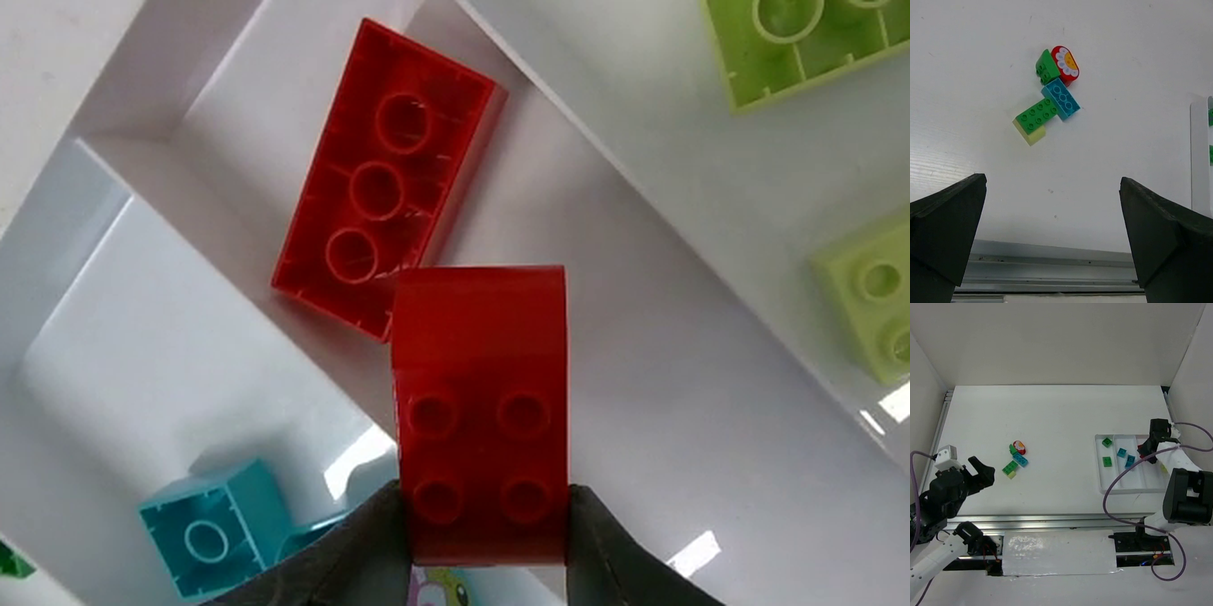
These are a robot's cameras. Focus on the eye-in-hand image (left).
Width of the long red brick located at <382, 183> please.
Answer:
about 33 mm
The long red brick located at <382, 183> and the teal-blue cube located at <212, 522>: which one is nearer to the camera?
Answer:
the long red brick
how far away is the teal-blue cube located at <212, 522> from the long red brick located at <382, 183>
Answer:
about 104 mm
